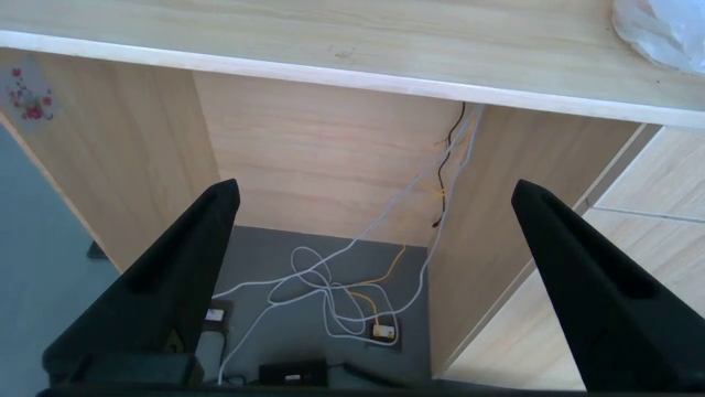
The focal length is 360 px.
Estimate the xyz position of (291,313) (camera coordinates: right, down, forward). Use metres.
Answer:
(-0.201, 0.343, 1.197)

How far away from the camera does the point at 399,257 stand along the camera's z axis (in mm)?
1334

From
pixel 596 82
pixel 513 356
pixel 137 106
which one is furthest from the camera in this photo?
pixel 513 356

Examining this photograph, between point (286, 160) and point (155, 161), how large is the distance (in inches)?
15.01

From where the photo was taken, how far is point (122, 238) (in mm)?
746

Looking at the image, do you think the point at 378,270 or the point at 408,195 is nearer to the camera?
the point at 408,195

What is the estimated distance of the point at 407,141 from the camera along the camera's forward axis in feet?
3.346

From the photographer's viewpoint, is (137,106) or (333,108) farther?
(333,108)

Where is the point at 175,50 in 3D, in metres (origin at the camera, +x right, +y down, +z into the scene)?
(-0.174, -0.153, 0.360)

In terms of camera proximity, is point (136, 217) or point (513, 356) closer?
point (136, 217)

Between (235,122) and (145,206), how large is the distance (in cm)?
33.8

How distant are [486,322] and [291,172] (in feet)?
2.268

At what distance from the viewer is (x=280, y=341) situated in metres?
1.148

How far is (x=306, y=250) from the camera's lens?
4.379 feet

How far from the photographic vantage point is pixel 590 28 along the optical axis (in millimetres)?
488

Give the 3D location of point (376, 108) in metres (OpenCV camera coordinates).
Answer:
(0.057, -0.251, 0.952)

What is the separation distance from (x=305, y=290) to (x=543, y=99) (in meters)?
1.024

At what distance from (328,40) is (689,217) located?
0.496 m

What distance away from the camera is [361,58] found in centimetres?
37.6

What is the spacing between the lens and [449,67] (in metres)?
0.378

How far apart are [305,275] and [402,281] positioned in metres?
0.333

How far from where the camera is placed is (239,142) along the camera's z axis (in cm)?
107.0

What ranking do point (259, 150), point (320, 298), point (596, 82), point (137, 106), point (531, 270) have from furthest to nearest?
point (320, 298) → point (259, 150) → point (137, 106) → point (531, 270) → point (596, 82)
